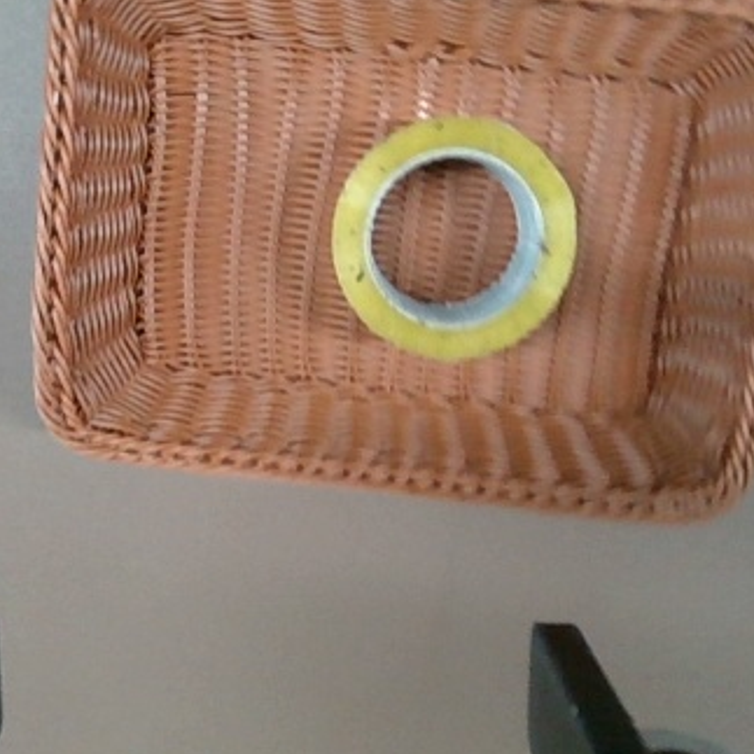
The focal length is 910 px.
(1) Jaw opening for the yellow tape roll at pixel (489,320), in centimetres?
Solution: My estimate is 11.2 centimeters.
